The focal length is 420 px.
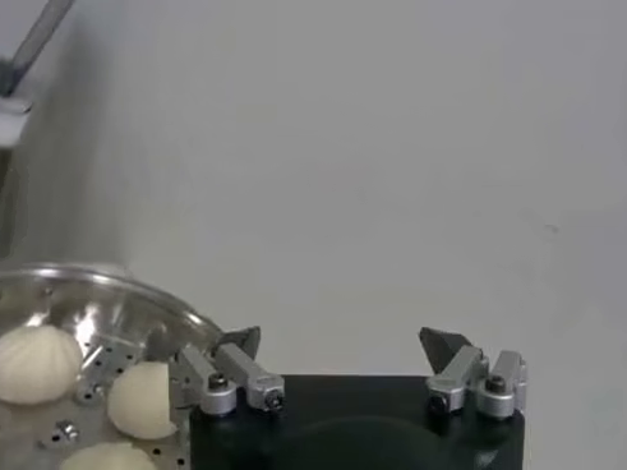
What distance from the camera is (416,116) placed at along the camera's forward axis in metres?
0.479

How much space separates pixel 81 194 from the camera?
3.415 feet

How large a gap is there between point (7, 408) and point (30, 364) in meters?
0.038

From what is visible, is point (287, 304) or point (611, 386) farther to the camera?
point (287, 304)

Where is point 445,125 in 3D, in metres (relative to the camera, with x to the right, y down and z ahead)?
(0.144, -0.119, 0.455)

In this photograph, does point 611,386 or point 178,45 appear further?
point 178,45

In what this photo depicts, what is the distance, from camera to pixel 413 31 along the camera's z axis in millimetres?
494

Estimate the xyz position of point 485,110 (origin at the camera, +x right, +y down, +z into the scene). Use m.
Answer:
(0.177, -0.128, 0.425)

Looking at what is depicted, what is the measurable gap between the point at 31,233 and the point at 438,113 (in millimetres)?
1268

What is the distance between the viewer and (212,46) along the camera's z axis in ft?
2.394

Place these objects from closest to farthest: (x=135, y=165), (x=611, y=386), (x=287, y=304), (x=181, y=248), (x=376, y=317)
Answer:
(x=611, y=386) < (x=376, y=317) < (x=287, y=304) < (x=181, y=248) < (x=135, y=165)

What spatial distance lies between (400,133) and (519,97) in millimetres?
133

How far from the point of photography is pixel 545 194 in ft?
1.240

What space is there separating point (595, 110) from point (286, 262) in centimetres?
40.5

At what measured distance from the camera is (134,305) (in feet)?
1.509

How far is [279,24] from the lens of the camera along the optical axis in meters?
0.634

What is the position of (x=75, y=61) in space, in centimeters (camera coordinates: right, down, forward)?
(-61.5, -44.7, 108.9)

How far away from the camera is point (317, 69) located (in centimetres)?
58.5

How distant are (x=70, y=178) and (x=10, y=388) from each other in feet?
2.847

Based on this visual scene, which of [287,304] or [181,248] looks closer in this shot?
[287,304]

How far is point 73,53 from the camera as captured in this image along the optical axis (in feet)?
3.614

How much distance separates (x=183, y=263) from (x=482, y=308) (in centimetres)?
53.9

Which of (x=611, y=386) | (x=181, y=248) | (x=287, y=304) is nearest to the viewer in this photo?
(x=611, y=386)
